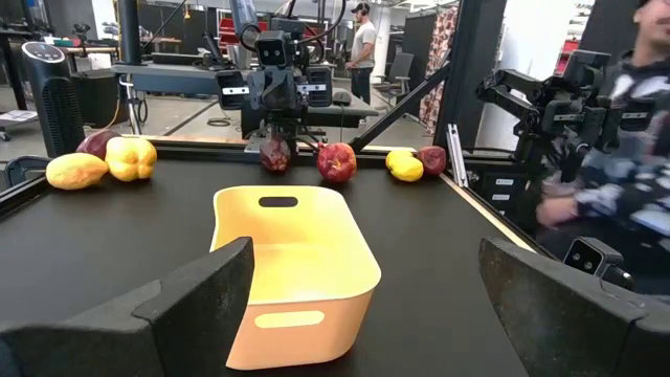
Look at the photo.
Query: Tell me the distance from the viewpoint to pixel (139, 298). Answer in centimeters.
Result: 6.5 cm
Query: Compared to pixel (487, 358), how much farther from the lens is pixel (47, 140), in centimeters?
Result: 105.0 cm
Query: How far away from the viewer does pixel (36, 58) sit, in centimeters?
Result: 123.7 cm
